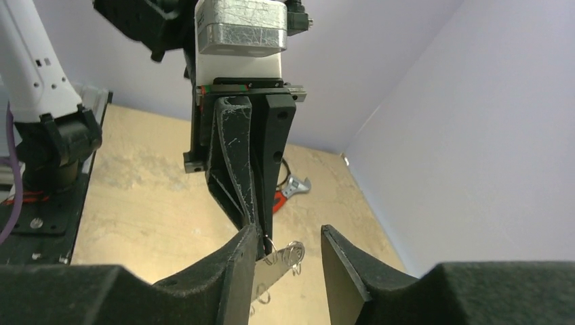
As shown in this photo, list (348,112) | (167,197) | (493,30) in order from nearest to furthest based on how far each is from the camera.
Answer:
(167,197) < (493,30) < (348,112)

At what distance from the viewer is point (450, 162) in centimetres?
73.7

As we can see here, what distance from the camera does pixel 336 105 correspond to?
915 mm

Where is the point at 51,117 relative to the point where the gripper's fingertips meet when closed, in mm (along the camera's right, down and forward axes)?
(-306, -89, 223)

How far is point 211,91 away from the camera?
7.25 inches

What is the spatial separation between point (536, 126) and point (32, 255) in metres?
0.898

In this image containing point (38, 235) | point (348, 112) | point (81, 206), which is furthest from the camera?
point (348, 112)

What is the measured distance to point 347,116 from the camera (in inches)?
37.82

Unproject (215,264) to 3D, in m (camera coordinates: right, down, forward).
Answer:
(-0.023, 0.029, 0.087)

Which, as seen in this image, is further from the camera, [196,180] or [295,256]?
[196,180]

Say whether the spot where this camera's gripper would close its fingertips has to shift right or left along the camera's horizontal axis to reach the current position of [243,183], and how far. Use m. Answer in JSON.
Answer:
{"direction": "left", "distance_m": 0.033}

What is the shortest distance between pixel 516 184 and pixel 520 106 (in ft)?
0.555

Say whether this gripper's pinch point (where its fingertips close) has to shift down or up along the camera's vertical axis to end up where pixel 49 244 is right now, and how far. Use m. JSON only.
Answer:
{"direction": "down", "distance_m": 0.084}

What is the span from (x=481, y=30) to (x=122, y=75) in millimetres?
870

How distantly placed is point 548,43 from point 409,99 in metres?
0.330

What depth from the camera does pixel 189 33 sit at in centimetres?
25.9

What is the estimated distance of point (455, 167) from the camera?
28.49 inches

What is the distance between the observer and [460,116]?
734 millimetres

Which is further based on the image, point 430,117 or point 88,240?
point 430,117

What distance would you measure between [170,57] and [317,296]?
1.987 feet

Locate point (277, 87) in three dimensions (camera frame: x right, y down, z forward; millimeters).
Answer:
(-11, -56, 209)

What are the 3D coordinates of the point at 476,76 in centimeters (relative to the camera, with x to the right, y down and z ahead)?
(45.0, -22.2, 71.6)

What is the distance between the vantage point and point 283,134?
0.211m

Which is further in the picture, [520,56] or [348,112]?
[348,112]

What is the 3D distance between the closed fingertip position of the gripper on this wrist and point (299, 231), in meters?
0.537

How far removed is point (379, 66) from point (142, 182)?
69.7 centimetres

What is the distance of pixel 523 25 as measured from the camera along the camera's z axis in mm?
648
